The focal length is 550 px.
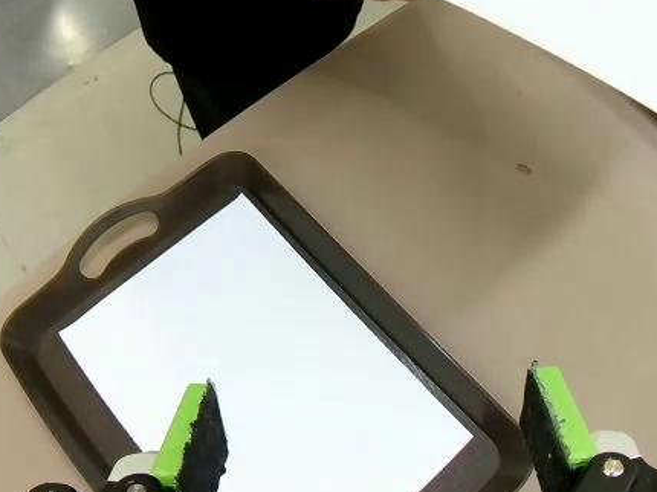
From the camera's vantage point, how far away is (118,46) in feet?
5.474

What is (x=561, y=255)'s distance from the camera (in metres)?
0.490

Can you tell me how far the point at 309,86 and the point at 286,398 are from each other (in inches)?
12.07

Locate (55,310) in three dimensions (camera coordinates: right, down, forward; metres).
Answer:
(-0.233, 0.056, 0.430)

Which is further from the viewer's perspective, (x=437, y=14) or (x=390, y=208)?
(x=437, y=14)

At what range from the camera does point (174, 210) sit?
0.472 meters

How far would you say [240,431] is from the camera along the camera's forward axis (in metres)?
0.410

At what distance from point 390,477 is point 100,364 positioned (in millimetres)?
250

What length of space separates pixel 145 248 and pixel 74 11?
67.09 inches

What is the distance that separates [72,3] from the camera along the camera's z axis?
5.721 feet

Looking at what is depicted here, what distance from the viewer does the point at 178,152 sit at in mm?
1537

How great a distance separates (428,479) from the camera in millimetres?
402

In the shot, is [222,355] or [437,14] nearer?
[222,355]

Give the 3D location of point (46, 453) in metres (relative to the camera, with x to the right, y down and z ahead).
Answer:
(-0.235, 0.171, 0.395)

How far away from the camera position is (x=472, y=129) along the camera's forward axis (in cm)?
53.7

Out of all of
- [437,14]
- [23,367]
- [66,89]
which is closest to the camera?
[23,367]

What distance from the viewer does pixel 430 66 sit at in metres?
0.564

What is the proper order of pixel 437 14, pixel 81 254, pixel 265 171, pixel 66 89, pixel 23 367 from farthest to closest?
pixel 66 89 > pixel 437 14 > pixel 265 171 > pixel 81 254 > pixel 23 367

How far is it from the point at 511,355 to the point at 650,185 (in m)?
0.264

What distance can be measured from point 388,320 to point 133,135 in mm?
1325

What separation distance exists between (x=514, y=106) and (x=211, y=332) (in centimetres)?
38.4

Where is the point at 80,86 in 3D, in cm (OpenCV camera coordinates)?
(-80.3, -50.8, 160.5)
